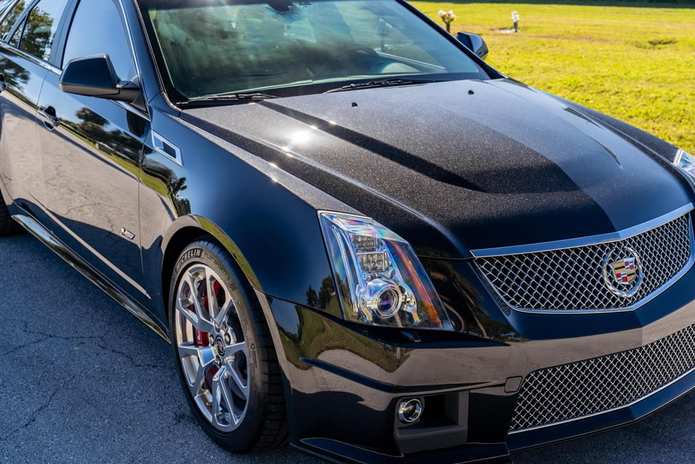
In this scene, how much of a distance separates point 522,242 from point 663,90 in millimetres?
9257

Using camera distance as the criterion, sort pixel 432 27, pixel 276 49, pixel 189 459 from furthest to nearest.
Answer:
pixel 432 27, pixel 276 49, pixel 189 459

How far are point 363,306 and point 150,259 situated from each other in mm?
1276

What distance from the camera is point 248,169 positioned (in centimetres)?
319

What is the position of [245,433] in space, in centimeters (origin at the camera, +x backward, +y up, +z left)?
(-320, -72, 37)

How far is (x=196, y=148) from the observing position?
342 cm

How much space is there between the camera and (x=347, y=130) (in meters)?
3.51

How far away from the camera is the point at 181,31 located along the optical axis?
409 cm

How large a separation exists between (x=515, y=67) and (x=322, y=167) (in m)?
11.0

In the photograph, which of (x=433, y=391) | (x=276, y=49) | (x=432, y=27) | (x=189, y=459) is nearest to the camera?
(x=433, y=391)

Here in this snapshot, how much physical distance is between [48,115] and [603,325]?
10.0 feet

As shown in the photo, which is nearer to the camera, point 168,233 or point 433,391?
point 433,391

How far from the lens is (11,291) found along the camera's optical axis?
502cm

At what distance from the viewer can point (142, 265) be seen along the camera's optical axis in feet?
12.4

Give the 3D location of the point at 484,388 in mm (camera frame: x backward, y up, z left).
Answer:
(-2781, -489, -430)

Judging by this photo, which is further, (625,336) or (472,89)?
(472,89)

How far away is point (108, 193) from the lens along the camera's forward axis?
157 inches

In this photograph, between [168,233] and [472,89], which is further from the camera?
[472,89]

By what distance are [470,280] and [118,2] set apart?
95.0 inches

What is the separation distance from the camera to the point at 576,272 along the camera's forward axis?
2.90m

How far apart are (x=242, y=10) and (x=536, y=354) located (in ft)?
7.83

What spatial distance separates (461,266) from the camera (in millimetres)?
2802

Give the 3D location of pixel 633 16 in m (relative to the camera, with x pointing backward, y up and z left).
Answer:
(-22.22, 5.43, -7.23)
